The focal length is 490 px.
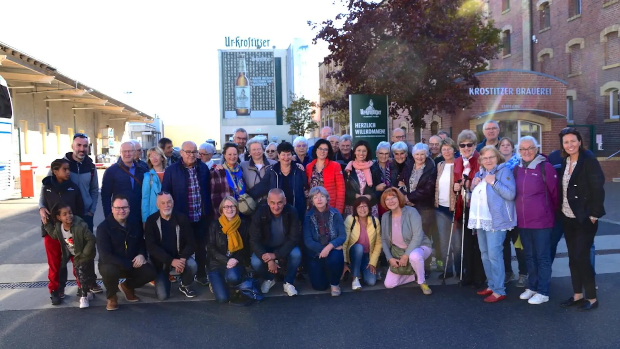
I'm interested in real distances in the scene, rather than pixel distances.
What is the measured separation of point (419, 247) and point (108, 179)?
412 cm

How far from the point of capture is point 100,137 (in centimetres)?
4362

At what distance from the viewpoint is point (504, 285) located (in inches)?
241

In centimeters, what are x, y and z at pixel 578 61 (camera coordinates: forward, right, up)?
(2445, 1344, 565)

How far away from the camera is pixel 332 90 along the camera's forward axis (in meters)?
37.4

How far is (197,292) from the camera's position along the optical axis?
620cm

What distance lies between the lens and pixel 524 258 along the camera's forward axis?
19.5 feet

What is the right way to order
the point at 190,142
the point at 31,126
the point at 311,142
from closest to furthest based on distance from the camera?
the point at 190,142
the point at 311,142
the point at 31,126

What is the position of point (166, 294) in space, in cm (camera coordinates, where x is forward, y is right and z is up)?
(591, -174, -145)

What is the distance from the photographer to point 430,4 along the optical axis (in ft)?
44.6

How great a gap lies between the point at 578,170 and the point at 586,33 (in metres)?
22.2

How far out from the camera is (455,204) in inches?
249

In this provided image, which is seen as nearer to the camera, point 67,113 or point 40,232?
point 40,232

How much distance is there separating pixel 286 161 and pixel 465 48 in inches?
374

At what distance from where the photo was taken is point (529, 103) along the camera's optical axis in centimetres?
1764

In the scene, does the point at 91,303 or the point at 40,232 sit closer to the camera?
the point at 91,303

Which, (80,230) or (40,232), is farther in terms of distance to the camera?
(40,232)

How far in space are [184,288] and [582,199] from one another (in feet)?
15.1

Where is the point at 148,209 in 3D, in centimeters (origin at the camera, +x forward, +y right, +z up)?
(633, -209, -45)

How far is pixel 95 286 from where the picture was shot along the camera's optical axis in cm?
595

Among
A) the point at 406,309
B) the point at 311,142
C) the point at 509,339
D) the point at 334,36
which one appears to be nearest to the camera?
the point at 509,339

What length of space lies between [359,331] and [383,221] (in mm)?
1961

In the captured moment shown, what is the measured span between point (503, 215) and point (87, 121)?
41.2 meters
